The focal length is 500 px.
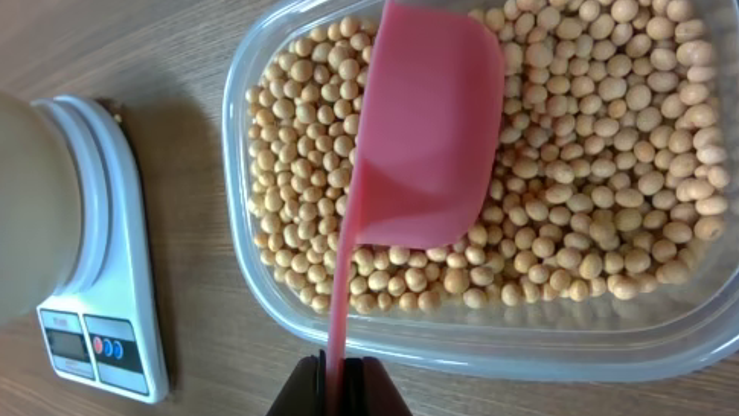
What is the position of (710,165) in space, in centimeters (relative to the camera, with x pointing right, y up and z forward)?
(8.8, 1.1, 13.1)

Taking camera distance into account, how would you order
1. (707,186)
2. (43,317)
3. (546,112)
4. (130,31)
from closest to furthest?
(707,186) → (546,112) → (130,31) → (43,317)

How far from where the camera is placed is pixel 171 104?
31.0cm

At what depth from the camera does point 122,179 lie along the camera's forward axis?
1.029ft

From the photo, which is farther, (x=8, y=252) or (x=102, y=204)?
(x=102, y=204)

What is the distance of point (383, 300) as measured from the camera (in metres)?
0.16

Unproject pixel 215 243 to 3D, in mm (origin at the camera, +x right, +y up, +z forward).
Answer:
(-94, -21, 297)

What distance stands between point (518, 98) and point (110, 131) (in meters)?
0.28

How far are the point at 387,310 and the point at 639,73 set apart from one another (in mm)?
102

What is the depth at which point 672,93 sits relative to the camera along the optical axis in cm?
14.2

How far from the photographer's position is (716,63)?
0.420 feet

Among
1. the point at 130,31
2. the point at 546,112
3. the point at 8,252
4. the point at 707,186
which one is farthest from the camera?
the point at 130,31

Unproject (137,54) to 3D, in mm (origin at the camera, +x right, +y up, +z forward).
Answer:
(-158, 105, 325)

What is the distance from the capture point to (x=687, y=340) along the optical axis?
10.9cm

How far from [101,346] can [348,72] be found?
30.5cm

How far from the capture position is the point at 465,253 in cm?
15.6

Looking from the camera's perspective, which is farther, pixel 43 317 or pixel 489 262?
pixel 43 317

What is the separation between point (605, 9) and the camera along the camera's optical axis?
145 mm

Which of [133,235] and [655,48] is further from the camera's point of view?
[133,235]

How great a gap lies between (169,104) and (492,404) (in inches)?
10.01

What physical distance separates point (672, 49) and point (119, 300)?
32.9cm

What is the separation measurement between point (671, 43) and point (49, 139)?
12.50 inches

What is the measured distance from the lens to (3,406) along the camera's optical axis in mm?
515
